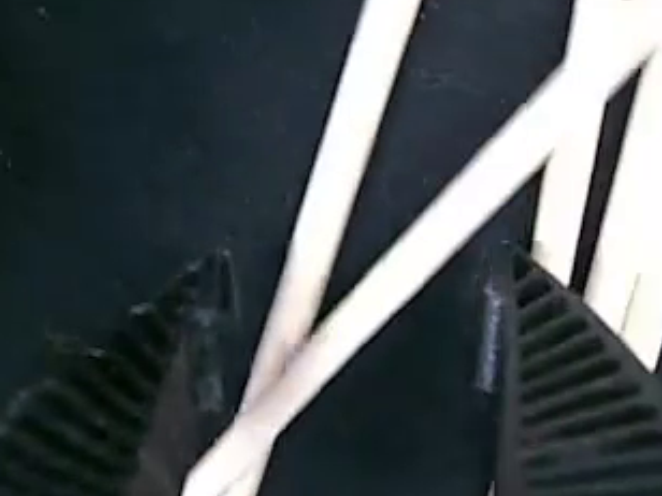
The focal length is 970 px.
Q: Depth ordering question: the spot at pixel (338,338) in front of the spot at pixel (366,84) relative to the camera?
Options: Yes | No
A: No
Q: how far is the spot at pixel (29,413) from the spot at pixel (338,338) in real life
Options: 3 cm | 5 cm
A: 5 cm
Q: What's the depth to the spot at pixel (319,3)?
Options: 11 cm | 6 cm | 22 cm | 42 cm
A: 11 cm
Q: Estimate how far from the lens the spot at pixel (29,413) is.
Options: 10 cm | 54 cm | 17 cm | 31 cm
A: 10 cm
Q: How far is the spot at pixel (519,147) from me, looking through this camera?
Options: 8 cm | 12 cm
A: 12 cm
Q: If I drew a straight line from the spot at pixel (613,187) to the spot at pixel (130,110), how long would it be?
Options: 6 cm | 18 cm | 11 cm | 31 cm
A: 6 cm
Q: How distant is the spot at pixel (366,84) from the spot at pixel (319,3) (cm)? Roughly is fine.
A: 1 cm
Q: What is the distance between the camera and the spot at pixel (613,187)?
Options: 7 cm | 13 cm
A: 13 cm
